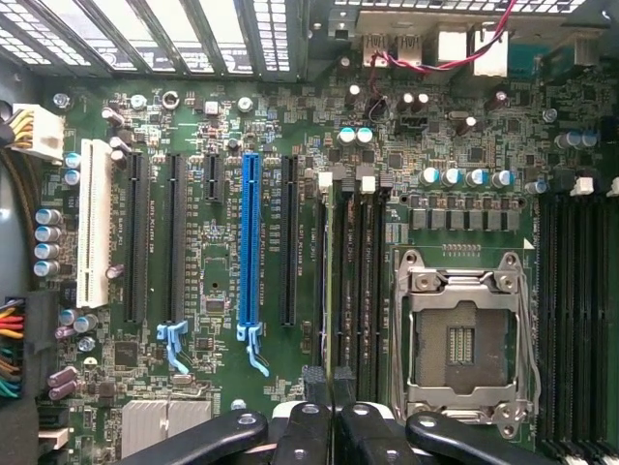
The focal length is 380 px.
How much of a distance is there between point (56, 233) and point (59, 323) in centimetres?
4.8

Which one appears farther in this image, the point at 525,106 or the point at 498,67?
the point at 525,106

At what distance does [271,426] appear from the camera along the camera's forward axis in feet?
0.31

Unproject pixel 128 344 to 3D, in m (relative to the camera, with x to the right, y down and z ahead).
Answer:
(-0.099, 0.059, 0.207)

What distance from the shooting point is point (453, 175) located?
206 mm

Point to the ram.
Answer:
(330, 291)

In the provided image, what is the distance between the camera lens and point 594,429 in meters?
0.21

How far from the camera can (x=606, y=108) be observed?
21.7 centimetres

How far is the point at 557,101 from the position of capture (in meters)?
0.22

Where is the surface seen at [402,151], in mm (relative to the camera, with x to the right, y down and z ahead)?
(53, -48, 213)

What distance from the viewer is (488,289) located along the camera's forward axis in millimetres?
209

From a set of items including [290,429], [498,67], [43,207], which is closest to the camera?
[290,429]

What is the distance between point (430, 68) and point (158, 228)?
16.6 centimetres

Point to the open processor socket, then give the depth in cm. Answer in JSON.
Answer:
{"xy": [459, 334], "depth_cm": 20.9}

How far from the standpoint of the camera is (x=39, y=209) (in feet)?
0.67

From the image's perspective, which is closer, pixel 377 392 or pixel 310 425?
pixel 310 425

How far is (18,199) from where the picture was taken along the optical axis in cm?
19.9

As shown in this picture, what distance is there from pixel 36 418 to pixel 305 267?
0.15 meters

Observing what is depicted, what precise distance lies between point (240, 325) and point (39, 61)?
0.17 metres
